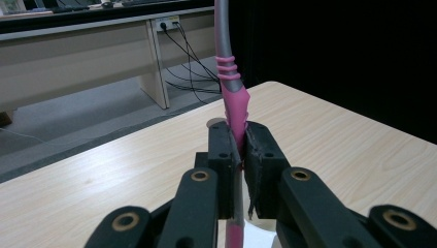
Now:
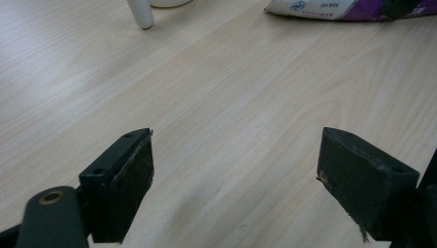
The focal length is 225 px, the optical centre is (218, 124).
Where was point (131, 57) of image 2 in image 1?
out of view
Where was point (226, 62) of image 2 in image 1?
out of view
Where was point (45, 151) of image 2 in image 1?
out of view
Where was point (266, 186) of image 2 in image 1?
out of view
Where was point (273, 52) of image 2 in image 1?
out of view
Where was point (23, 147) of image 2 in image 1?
out of view
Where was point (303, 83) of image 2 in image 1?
out of view
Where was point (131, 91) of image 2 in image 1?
out of view
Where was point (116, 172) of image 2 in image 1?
on the gripper
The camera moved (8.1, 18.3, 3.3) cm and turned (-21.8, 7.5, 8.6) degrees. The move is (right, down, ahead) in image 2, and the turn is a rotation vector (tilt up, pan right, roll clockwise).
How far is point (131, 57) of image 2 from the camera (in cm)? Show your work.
Match in image 1: out of view, so can't triangulate
Depth ≈ 19.9 cm
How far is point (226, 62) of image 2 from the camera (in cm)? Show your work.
Match in image 1: out of view, so can't triangulate
Depth ≈ 19.0 cm
